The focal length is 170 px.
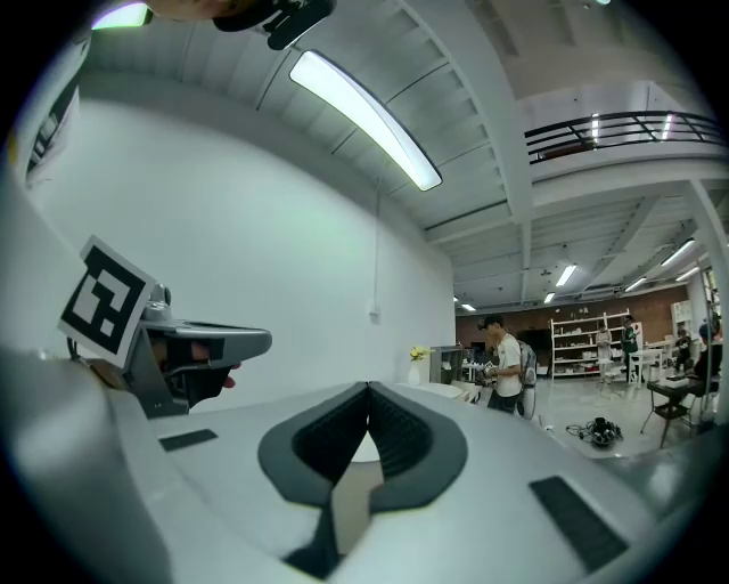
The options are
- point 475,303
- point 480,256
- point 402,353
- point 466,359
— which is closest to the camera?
point 402,353

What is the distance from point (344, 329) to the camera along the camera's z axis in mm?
1103

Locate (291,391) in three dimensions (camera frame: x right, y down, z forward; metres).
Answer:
(-0.410, 0.505, 0.798)

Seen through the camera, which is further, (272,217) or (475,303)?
(475,303)

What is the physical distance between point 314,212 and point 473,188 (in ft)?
5.14

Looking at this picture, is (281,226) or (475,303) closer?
(281,226)

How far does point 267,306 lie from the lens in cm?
77.9

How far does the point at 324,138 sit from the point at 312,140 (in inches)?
3.67

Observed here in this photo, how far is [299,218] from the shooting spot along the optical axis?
94.9 centimetres

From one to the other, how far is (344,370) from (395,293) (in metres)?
0.81

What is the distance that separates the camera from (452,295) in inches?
108.02

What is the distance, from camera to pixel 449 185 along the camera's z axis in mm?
1450

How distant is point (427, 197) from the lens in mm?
1655

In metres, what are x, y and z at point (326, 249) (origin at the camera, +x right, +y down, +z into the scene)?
(-0.273, -0.305, 1.073)

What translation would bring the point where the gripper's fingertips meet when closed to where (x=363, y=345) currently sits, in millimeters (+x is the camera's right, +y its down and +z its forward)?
(-26, 296, 1099)

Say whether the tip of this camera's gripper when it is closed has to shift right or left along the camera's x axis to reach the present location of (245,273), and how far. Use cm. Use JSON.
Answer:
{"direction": "left", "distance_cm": 58.1}

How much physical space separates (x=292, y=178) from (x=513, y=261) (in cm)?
370.7

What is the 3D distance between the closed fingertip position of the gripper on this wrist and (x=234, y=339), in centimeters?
12.3

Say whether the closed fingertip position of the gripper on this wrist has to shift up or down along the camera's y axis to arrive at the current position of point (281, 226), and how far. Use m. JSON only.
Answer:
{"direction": "up", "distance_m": 0.448}

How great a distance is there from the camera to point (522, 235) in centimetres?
183.3

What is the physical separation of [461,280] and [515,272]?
1163mm

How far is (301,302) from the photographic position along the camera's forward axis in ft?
3.00

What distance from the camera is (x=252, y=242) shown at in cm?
74.8

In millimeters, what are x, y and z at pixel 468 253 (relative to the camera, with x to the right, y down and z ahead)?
(1756, -747, 2718)

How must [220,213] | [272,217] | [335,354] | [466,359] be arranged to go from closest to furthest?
1. [220,213]
2. [272,217]
3. [335,354]
4. [466,359]

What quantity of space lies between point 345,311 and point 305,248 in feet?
1.56

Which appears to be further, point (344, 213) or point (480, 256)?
point (480, 256)
